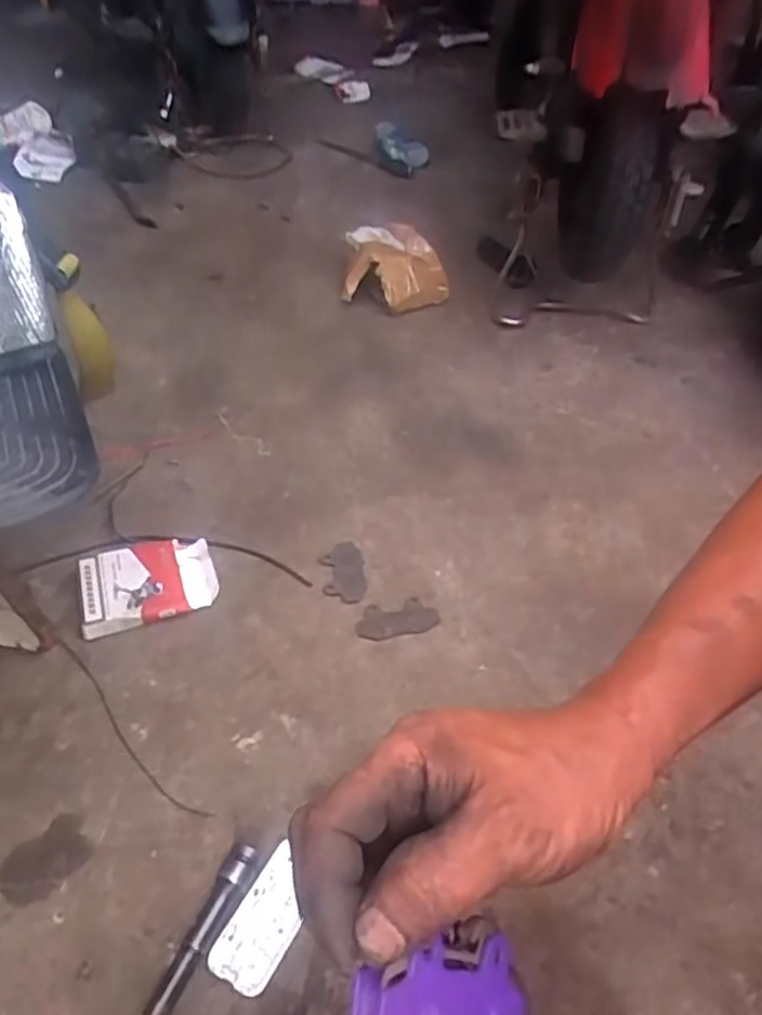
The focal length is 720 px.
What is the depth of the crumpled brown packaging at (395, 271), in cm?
107.6
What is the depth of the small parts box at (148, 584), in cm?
67.9
